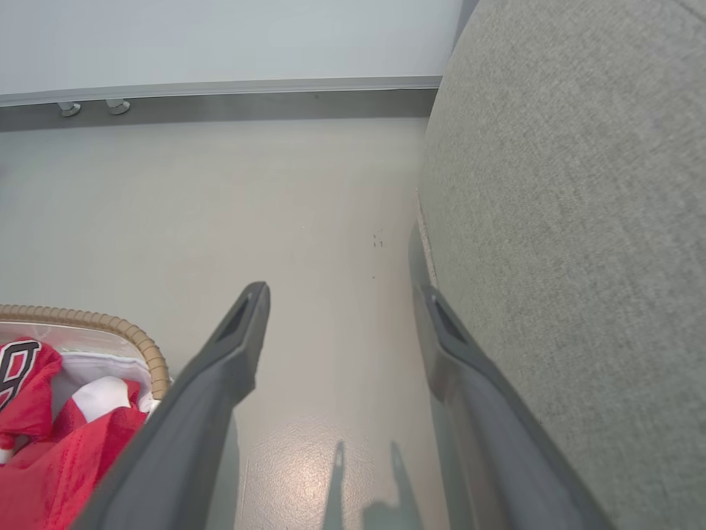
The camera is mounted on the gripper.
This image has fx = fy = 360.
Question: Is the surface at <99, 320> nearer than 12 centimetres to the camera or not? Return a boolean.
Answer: false

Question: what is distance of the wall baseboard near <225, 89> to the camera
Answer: 53.2 centimetres

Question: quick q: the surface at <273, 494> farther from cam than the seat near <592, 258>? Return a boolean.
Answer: true

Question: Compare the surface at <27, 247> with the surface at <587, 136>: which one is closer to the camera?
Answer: the surface at <587, 136>

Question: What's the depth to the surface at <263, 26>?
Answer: 46.6 centimetres

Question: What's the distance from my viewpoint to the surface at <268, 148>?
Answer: 55.7 centimetres

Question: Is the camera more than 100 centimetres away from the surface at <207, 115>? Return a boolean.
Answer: false

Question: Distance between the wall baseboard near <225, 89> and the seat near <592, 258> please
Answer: 55.6 centimetres

